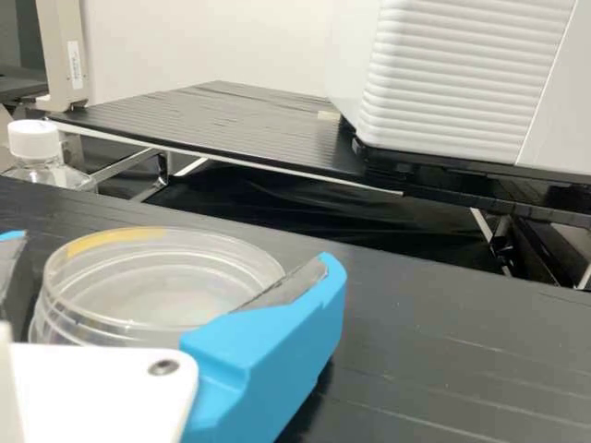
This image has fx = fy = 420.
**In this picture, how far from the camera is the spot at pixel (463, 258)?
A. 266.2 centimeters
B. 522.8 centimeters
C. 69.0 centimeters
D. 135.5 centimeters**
C

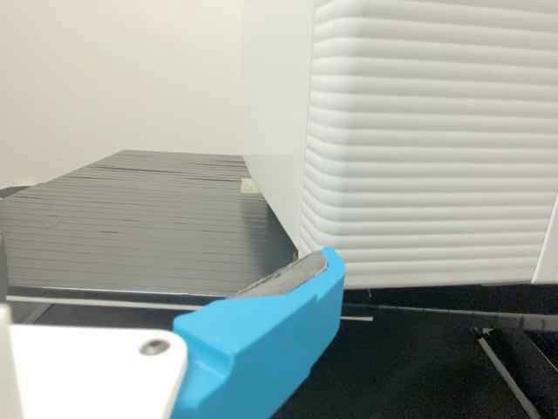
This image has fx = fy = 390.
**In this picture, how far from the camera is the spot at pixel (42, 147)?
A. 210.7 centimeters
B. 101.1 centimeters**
B

